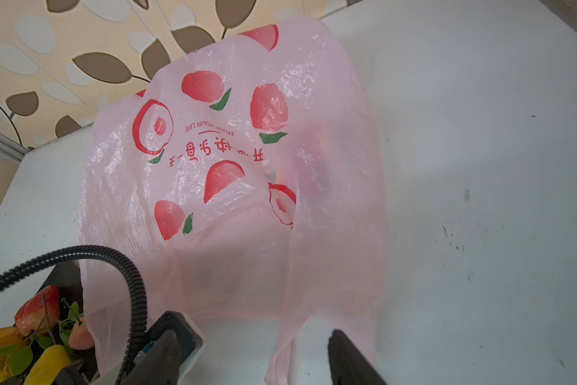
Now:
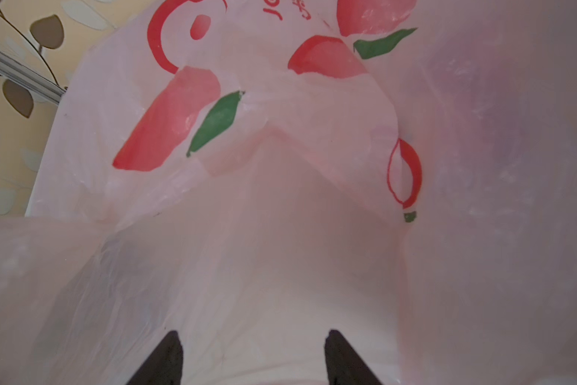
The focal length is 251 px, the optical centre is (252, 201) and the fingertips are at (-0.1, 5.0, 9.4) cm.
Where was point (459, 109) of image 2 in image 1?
[305, 176]
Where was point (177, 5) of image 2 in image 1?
[147, 109]
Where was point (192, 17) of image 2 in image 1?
[154, 118]
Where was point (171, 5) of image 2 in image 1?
[144, 109]
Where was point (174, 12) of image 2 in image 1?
[145, 114]
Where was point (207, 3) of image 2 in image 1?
[162, 109]
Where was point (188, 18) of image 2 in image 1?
[150, 116]
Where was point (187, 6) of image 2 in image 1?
[150, 110]
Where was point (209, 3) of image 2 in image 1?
[162, 109]
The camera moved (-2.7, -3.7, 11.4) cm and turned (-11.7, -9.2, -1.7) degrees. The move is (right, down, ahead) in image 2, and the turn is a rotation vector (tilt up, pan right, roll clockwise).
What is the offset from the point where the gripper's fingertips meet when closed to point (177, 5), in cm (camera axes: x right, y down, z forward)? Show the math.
Same point in image 1: (147, 109)
Lens distortion: small
With the camera's turn undone = (147, 109) rotated by (11.7, 9.2, 1.7) degrees = (187, 50)
Disparity in y = 50 - 5 = 45 px
Pixels from centre = 50 - 201 = -151 px
Depth = (focal length * move down - pixels from centre * move ahead) / disparity = (251 * (-3.7) - (-151) * 11.4) / 45 = (-928.7 - (-1721.4)) / 45 = 792.7 / 45 = 17.6 cm
Right of the camera: about -5.3 cm
Down from the camera: about -12.9 cm
From the fingertips = (right, down, depth) - fingertips = (-5.3, -12.9, 17.6) - (-0.1, 5.0, 9.4) = (-5.2, -17.9, 8.2) cm
Between the fingers? no
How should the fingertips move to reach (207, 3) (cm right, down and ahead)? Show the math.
Same point in image 1: (162, 109)
Lens distortion: small
With the camera's turn undone = (162, 109) rotated by (11.7, 9.2, 1.7) degrees = (202, 49)
Disparity in y = 49 - 3 = 46 px
Pixels from centre = 49 - 201 = -152 px
Depth = (focal length * move down - pixels from centre * move ahead) / disparity = (251 * (-3.7) - (-152) * 11.4) / 46 = (-928.7 - (-1732.8)) / 46 = 804.1 / 46 = 17.5 cm
Right of the camera: about -3.2 cm
Down from the camera: about -13.0 cm
From the fingertips = (right, down, depth) - fingertips = (-3.2, -13.0, 17.5) - (-0.1, 5.0, 9.4) = (-3.1, -18.0, 8.1) cm
Between the fingers? no
